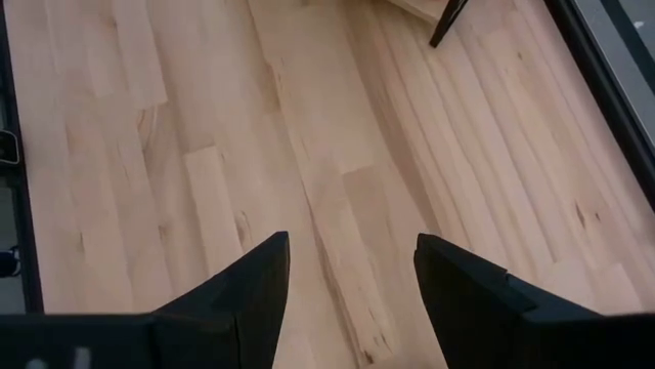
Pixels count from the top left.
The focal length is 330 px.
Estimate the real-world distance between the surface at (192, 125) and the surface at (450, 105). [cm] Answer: ~33.1 cm
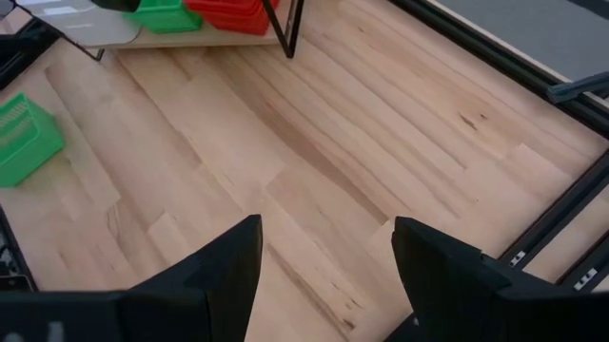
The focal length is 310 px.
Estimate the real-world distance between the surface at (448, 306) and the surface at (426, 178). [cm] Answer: ~34.6 cm
